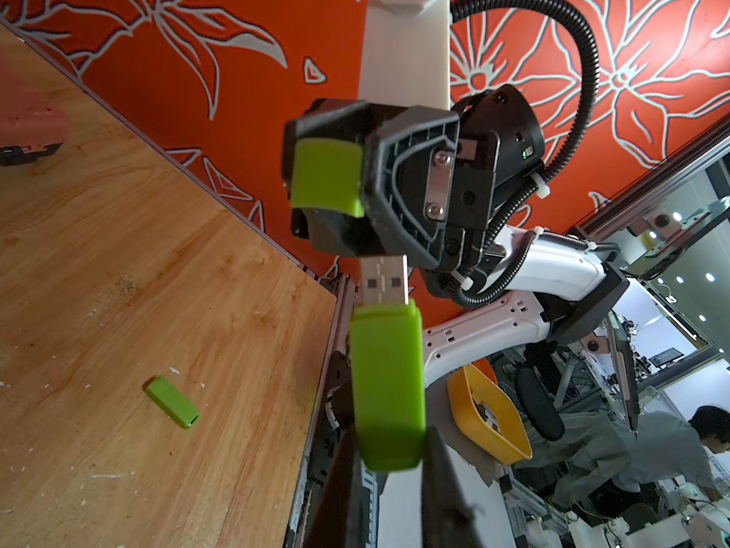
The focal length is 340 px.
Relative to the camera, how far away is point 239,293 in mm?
527

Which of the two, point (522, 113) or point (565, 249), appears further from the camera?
point (565, 249)

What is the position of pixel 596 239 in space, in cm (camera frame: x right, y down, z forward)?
(48.3, -6.8, 66.3)

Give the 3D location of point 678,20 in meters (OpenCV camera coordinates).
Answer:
(0.502, -0.379, 0.478)

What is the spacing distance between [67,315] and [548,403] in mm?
1840

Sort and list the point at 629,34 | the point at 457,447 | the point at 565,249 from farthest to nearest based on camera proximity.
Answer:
the point at 457,447 > the point at 629,34 > the point at 565,249

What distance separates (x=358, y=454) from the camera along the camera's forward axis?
0.296ft

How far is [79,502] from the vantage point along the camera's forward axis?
292 mm

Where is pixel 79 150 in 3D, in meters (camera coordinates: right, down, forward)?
(-0.369, -0.153, 0.471)

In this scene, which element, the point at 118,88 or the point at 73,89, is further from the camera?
the point at 118,88

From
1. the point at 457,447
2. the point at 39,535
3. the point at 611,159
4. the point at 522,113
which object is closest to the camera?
the point at 522,113

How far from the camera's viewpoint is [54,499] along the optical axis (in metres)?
0.284

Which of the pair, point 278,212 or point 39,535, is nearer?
point 39,535

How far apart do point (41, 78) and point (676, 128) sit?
3.336 feet

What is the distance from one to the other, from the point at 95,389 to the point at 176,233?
0.746 feet

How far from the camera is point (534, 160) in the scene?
0.809 ft

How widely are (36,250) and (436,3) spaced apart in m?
0.430

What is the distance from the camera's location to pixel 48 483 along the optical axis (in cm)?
28.6

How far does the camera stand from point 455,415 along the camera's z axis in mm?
756

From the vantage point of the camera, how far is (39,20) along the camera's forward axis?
22.15 inches

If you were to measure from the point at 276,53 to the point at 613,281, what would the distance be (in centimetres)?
59.3

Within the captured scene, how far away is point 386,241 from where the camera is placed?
131 millimetres

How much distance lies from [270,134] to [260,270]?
23.7cm
